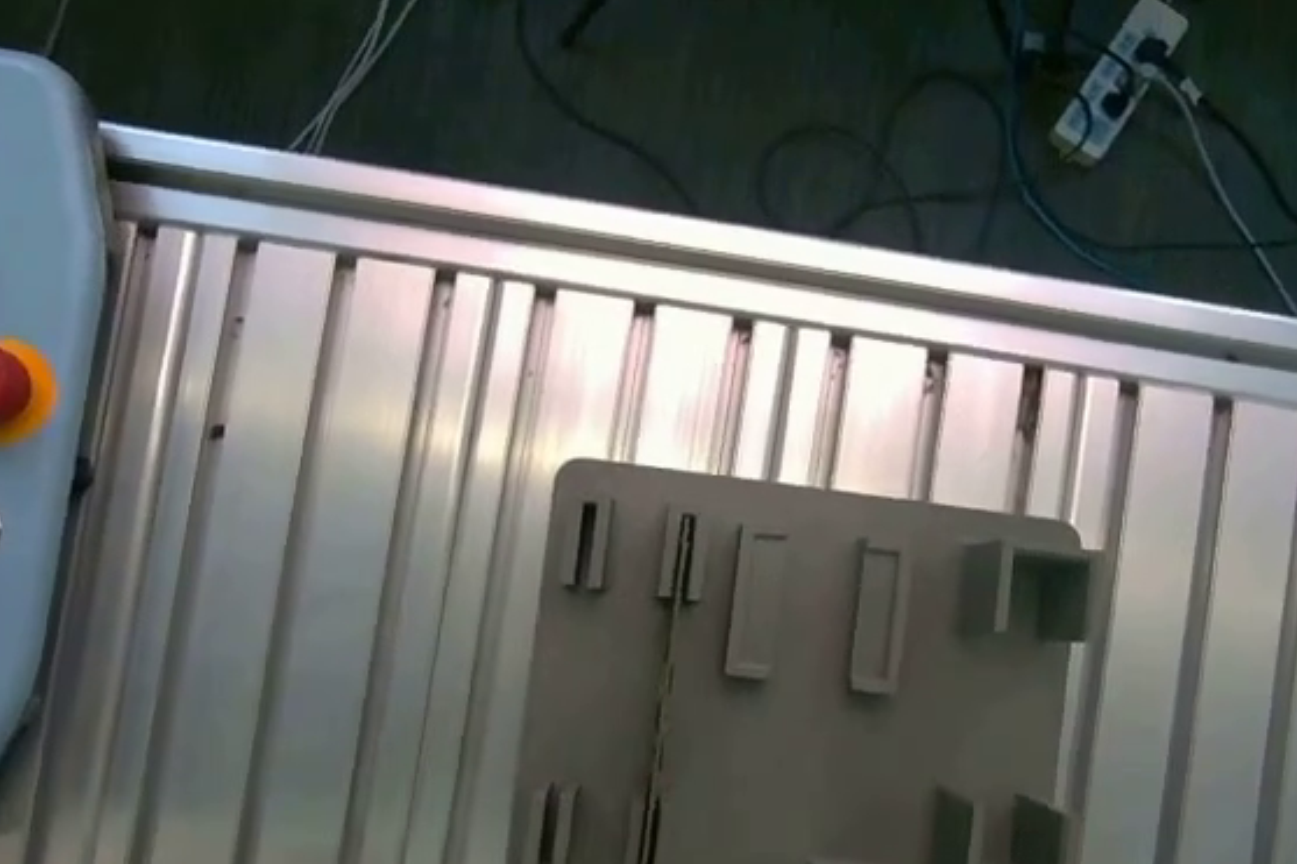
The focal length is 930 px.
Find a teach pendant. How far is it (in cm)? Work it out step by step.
Location: (1, 457)
Opposite edges: (19, 54), (19, 725)
Size in the image = 725 − 54 = 671 px
Real size ≈ 24.0 cm
Distance = focal length × real size ÷ size in the image = 930 × 24.0 ÷ 671 = 33.3 cm
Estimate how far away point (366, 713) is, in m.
0.358
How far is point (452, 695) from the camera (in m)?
0.358
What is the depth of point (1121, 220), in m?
1.231
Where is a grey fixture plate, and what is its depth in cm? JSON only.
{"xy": [827, 760], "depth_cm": 35.4}
